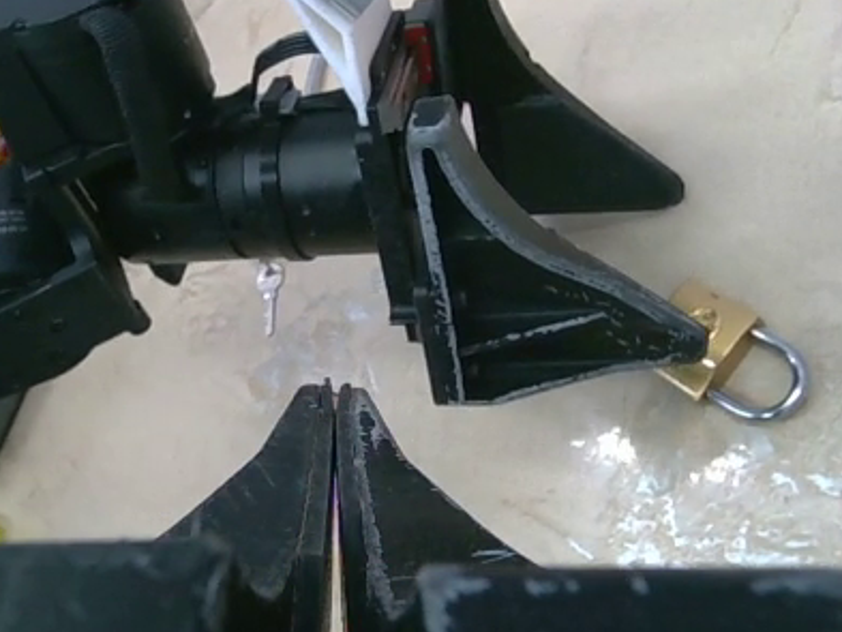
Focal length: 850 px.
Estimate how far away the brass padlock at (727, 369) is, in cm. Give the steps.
True size ≈ 3.4 cm
Endpoints: (712, 401), (755, 314)
Apparent size = sqrt((755 - 712)^2 + (401 - 314)^2) = 97 px
Distance from the camera = focal length * true size / apparent size = 850 * 3.4 / 97 = 29.8 cm
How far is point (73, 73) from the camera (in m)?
0.248
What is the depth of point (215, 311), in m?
0.522
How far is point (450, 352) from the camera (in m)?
0.260
